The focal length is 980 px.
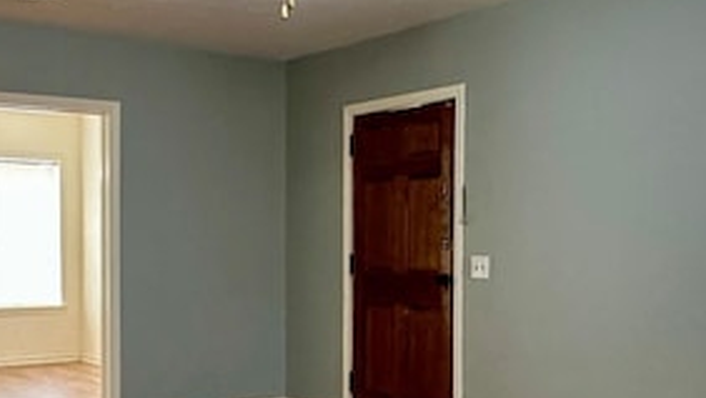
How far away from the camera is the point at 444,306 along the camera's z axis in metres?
5.58

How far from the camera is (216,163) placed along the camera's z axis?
644 centimetres

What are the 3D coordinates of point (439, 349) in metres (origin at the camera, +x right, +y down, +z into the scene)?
(0.49, 0.86, 5.59)

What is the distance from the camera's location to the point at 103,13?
5.32m

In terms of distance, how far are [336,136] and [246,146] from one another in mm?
655

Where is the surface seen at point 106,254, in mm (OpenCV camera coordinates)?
(-1535, 341, 5949)

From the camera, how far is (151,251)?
6.11 meters

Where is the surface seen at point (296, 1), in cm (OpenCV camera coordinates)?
(-30, -102, 511)

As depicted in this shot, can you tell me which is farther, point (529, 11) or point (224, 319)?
point (224, 319)

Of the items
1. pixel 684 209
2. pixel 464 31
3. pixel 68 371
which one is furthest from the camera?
pixel 68 371

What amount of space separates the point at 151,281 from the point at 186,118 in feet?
3.54

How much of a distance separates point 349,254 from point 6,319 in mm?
4310

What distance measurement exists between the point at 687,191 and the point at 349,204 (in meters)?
2.34

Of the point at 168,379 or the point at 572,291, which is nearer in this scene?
the point at 572,291

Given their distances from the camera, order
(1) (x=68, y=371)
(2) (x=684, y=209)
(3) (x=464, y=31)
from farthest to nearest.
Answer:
(1) (x=68, y=371) > (3) (x=464, y=31) > (2) (x=684, y=209)

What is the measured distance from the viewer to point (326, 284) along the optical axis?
643 centimetres

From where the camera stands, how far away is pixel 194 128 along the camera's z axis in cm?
633

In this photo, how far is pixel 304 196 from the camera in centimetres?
662

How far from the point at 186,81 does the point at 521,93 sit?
7.43 feet

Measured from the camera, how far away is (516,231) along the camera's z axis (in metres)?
5.16

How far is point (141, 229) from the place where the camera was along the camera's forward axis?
19.9 ft

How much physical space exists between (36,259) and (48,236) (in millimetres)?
254

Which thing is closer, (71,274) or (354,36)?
(354,36)
